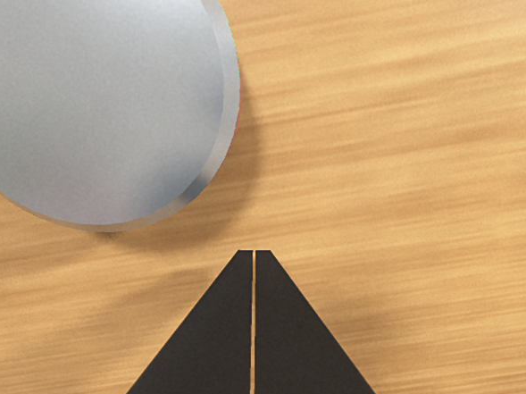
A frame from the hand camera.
Please report the left/right offset of the can from the gripper.
1. 1.6 inches right
2. 1.6 inches left
2
If I'm the end effector, what's the offset to pixel (469, 4) from my fingertips?
1. 2.9 inches right, 3.5 inches down and 0.7 inches forward
2. 2.9 inches left, 3.5 inches down and 0.7 inches forward
3. 2.9 inches left, 3.5 inches up and 0.7 inches forward
4. 2.9 inches right, 3.5 inches up and 0.7 inches forward
4
Give the along-axis distance from the fingertip plane to pixel (349, 220). [inches]
0.6 inches
How far apart sideways are the gripper tips and pixel (349, 220), and in what direction?
1. 1.6 inches right
2. 1.6 inches left
1
Project the fingertip-to-pixel (272, 27) vector onto the approach axis: how long is it? [inches]
0.7 inches
What left-right and up-down translation of the end effector aligns it with pixel (272, 27), leaving depth alone?
1. 0.2 inches right and 3.2 inches down
2. 0.2 inches right and 3.2 inches up
2
